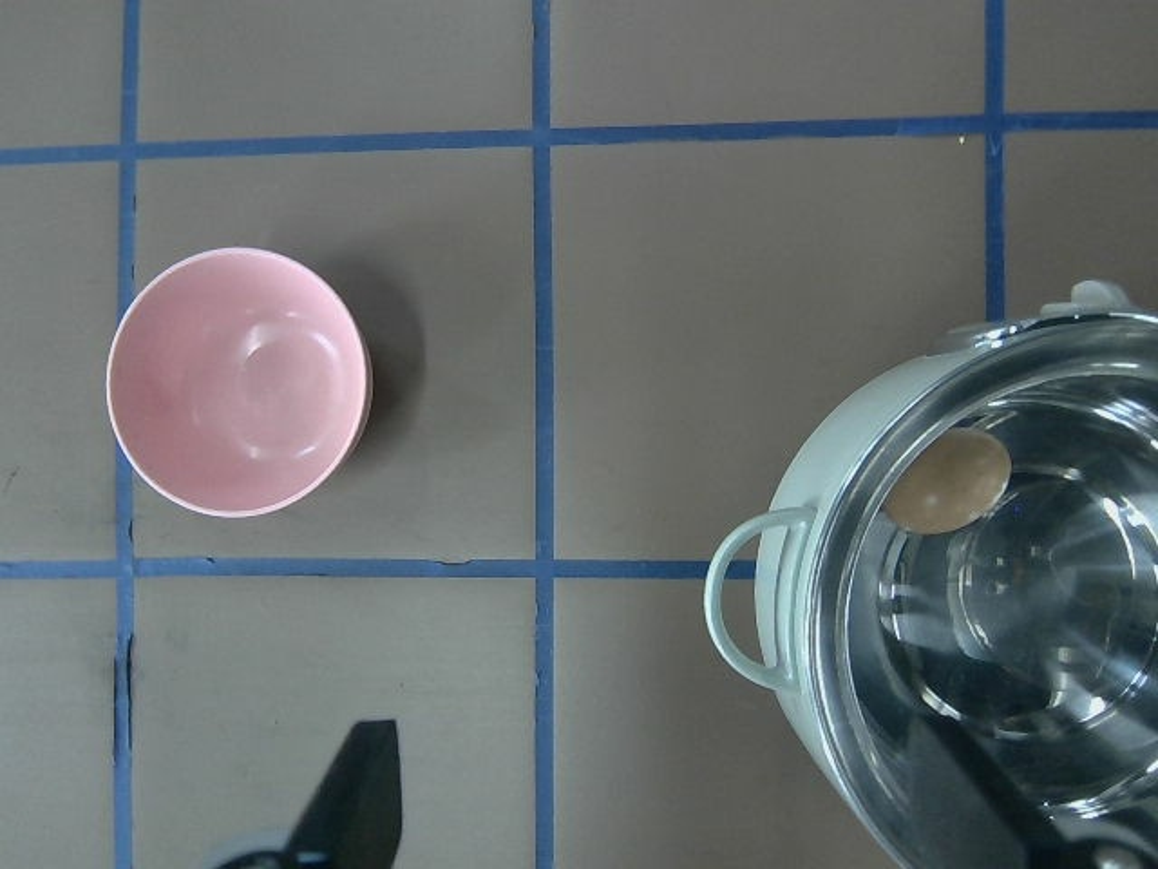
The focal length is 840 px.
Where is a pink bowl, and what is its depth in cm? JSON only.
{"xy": [239, 362], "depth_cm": 46.5}
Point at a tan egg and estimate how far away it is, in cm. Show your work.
Position in the image: (959, 478)
Edges: (907, 529), (996, 440)
Size in pixels = √((996 − 907)² + (529 − 440)²) = 126 px
True size ≈ 5.6 cm
Distance = focal length × true size / size in pixels = 840 × 5.6 / 126 = 37.3 cm
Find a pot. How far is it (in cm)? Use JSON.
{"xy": [959, 670], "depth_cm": 40.0}
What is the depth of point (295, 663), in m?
0.465
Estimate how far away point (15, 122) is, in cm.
48.6
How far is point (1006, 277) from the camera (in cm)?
44.3
